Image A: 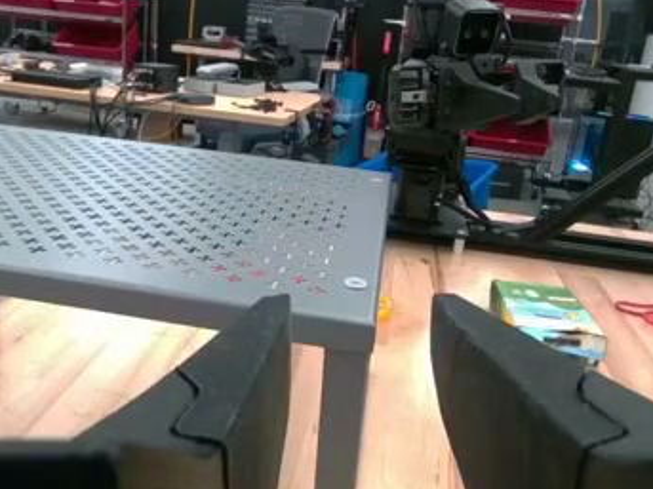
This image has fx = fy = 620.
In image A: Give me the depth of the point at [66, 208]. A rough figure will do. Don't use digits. Twenty-nine centimetres.
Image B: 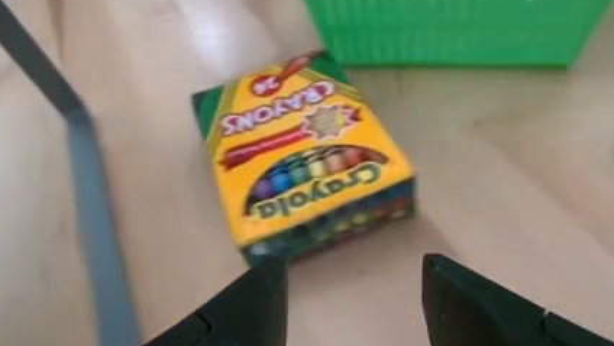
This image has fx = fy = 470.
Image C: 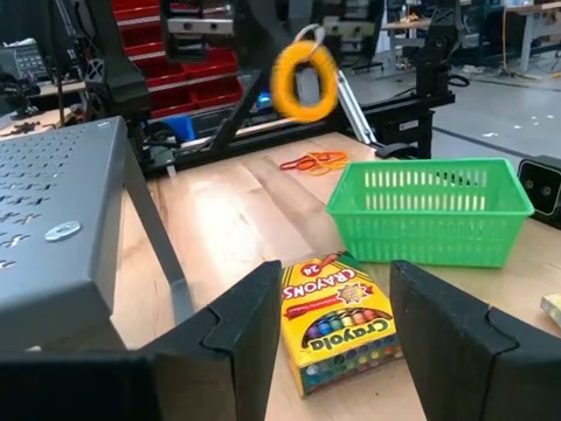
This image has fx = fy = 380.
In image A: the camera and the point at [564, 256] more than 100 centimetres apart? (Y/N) N.
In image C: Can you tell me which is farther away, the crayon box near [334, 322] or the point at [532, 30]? The point at [532, 30].
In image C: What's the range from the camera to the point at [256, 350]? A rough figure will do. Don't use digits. Eight centimetres.
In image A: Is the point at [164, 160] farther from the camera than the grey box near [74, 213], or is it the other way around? The point at [164, 160].
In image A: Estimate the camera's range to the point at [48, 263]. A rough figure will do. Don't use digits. Twenty-three centimetres.
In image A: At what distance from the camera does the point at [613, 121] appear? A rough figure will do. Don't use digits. Three hundred eighty-three centimetres.
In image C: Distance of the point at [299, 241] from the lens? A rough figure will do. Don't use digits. Thirty-eight centimetres.
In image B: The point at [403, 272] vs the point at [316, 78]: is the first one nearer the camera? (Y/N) Y.
